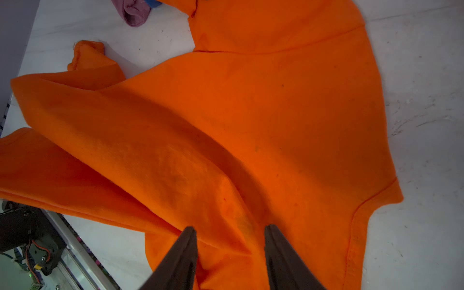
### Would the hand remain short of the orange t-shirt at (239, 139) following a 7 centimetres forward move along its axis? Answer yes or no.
Yes.

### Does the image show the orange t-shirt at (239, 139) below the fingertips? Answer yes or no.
No.

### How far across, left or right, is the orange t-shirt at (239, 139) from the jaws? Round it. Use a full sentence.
The side-to-side move that centers the gripper on the orange t-shirt at (239, 139) is 1 centimetre to the right.

